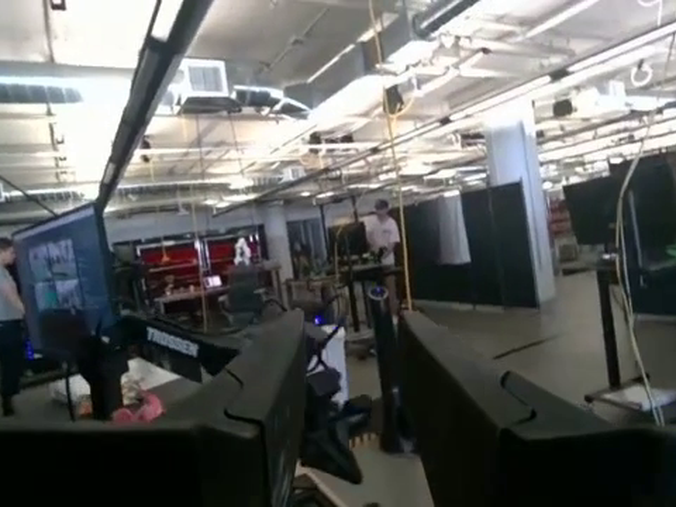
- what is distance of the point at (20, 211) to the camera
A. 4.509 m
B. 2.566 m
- A.
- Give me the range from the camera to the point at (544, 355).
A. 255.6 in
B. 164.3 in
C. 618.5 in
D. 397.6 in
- B.
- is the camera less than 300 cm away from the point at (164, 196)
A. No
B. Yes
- A.
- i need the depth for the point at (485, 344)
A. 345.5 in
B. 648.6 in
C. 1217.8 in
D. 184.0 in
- D.
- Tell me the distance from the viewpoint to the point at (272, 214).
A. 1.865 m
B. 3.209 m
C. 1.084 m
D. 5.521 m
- D.
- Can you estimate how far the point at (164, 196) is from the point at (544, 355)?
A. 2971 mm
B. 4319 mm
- B.
